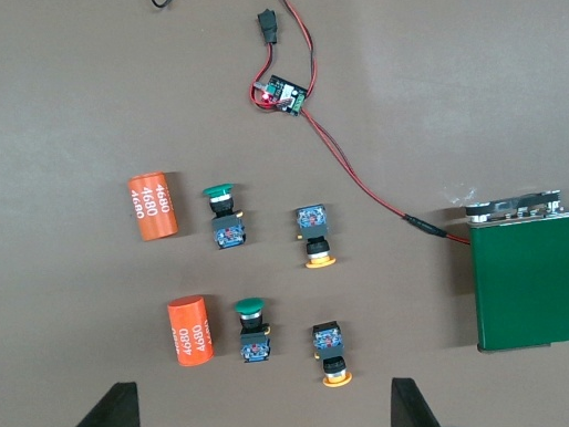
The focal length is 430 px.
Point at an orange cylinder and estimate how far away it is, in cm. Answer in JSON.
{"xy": [156, 222], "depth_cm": 52.5}
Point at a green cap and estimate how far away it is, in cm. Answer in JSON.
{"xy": [245, 306], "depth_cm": 55.1}
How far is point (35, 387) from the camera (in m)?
0.598
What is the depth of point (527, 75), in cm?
52.9
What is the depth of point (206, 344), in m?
0.550
